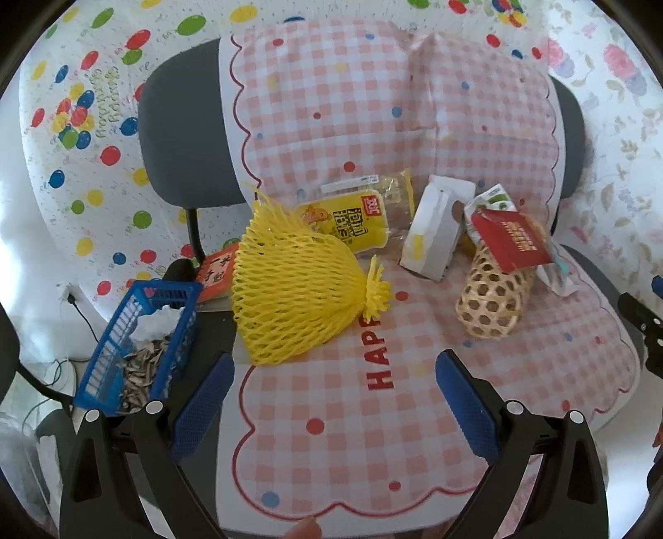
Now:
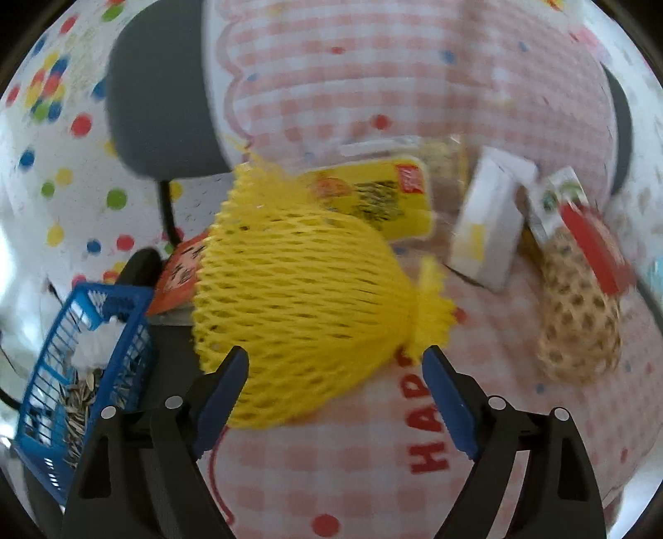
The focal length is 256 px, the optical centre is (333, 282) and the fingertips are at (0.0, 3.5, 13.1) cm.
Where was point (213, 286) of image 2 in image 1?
[245, 279]
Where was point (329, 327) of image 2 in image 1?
[315, 301]
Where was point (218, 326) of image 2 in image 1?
[249, 302]
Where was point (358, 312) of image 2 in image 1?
[333, 292]
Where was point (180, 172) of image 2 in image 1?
[205, 203]
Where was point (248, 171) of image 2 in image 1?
[261, 206]
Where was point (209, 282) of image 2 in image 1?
[241, 277]
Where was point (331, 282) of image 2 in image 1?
[317, 274]
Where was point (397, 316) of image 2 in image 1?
[356, 293]
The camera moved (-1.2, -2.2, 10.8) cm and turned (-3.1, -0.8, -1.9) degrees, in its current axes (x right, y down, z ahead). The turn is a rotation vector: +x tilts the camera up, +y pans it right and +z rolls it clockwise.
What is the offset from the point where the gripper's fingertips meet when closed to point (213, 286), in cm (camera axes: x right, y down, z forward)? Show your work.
In image 1: (245, 279)
Lens distortion: too large to triangulate
Depth ≈ 15.0 cm
Right of the camera ≈ -7.6 cm
Down from the camera ≈ 0.2 cm
Offset = (right, down, depth) − fingertips = (-7.6, 0.2, 15.0) − (0.0, 3.5, 13.1) = (-7.6, -3.3, 1.9) cm
Between the fingers? no
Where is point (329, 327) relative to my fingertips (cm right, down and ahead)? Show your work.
In image 1: (315, 301)
Lens distortion: small
Corrected for the turn = (315, 301) rotated by (3.1, 0.8, 1.9) degrees = (318, 287)
Parallax in y = 287 − 327 = -40 px
Pixels from centre = 287 − 282 = 5 px
Depth = (focal length × move down − pixels from centre × move ahead) ÷ parallax = (256 × (-2.2) − 5 × 10.8) ÷ (-40) = (-563.2 − 54) ÷ (-40) = -617.2 ÷ (-40) = 15.4 cm
Right of the camera = (x − centre x) × depth ÷ focal length = (329 − 333) × 15.4 ÷ 256 = -0.2 cm
Down from the camera = (y − centre y) × depth ÷ focal length = (327 − 282) × 15.4 ÷ 256 = 2.7 cm
Offset = (right, down, depth) − fingertips = (-0.2, 2.7, 15.4) − (0.0, 3.5, 13.1) = (-0.2, -0.8, 2.3) cm
Between the fingers? no
